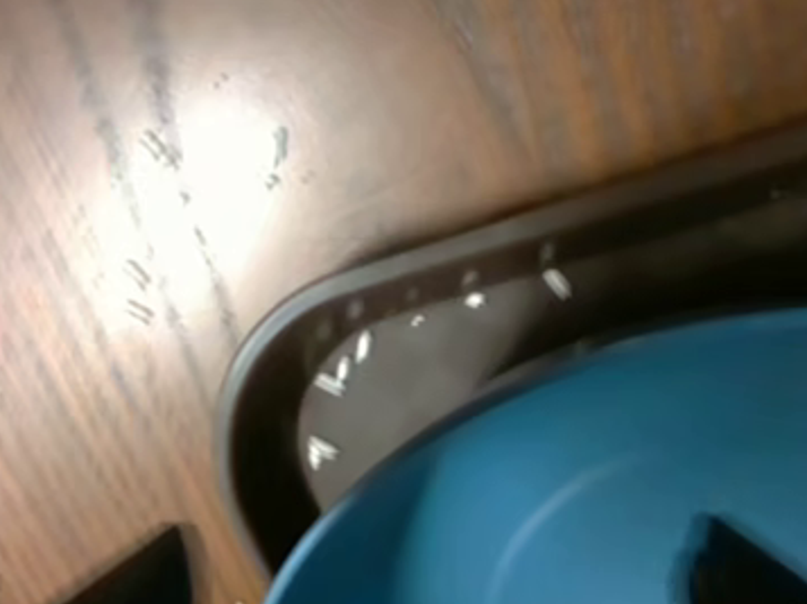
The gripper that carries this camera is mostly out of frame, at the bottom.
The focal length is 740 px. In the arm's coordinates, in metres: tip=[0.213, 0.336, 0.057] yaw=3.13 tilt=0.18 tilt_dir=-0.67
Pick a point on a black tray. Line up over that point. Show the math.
Black tray: pixel (735, 229)
Spot straight below the gripper: (476, 378)
Offset right in the picture: about 0.049 m
Offset up in the picture: about 0.035 m
Picture right, in the arm's axes = (cos(yaw), sin(yaw)) = (cos(3.13), sin(3.13)) = (-1.000, 0.012)
Picture up, in the arm's axes = (-sin(yaw), cos(yaw)) = (-0.012, -1.000)
Move = offset right * picture right + offset up * picture up = 0.049 * (-1.000, 0.012) + 0.035 * (-0.012, -1.000) = (-0.049, -0.034) m
New position = tip + move = (0.213, 0.336) + (-0.049, -0.034) = (0.164, 0.302) m
Distance to move = sqrt((-0.049)^2 + (-0.034)^2) = 0.060 m
Lined up before moving (within 0.02 m)? 0.060 >= 0.02, so no
